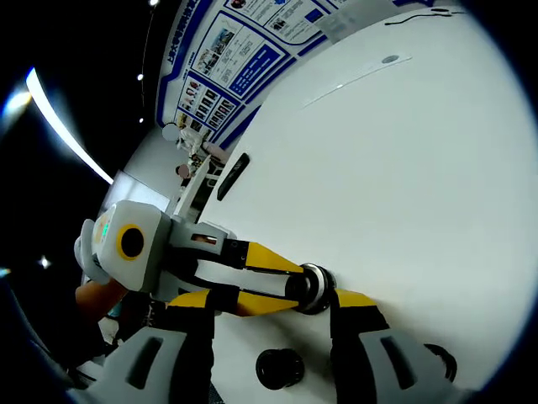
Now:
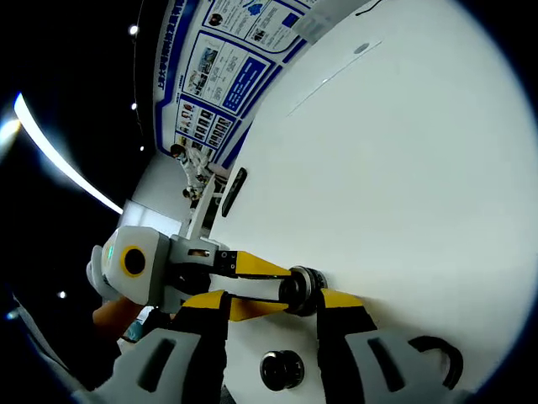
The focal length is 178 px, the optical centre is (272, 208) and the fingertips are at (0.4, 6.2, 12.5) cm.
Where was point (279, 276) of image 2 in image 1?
[291, 272]
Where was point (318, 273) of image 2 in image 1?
[329, 273]
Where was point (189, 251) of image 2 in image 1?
[193, 235]
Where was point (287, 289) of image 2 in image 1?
[295, 287]
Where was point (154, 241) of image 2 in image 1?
[155, 221]
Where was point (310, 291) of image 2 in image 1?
[323, 290]
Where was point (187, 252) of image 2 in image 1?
[190, 237]
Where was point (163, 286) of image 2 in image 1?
[159, 271]
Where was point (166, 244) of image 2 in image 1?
[167, 225]
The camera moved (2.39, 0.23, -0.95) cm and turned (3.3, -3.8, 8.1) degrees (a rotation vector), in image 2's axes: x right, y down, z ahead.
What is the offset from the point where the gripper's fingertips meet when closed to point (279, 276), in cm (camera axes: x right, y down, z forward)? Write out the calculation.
Same point in image 1: (291, 272)
Lens distortion: small
Corrected for the turn = (291, 272) rotated by (-3.3, 3.8, -8.1) degrees = (313, 280)
Disparity in x = 313 − 279 = 34 px
Pixels from centre = 313 − 272 = 41 px
Depth = (focal length × move right − pixels from centre × move ahead) / disparity = (178 × 2.39 − 41 × (-0.95)) / 34 = (425.42 − (-38.95)) / 34 = 464.37 / 34 = 13.7 cm
Right of the camera ≈ 0.6 cm
Down from the camera ≈ 5.5 cm
Offset = (right, down, depth) − fingertips = (0.6, 5.5, 13.7) − (0.4, 6.2, 12.5) = (0.2, -0.7, 1.2) cm
Would the fingertips close on that exact spot? maybe
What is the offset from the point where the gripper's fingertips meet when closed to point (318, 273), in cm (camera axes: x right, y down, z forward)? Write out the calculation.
Same point in image 1: (329, 273)
Lens distortion: too large to triangulate
Depth ≈ 13.2 cm
Right of the camera ≈ 3.6 cm
Down from the camera ≈ 5.2 cm
Offset = (right, down, depth) − fingertips = (3.6, 5.2, 13.2) − (0.4, 6.2, 12.5) = (3.2, -1.0, 0.7) cm
Would the fingertips close on that exact spot? maybe
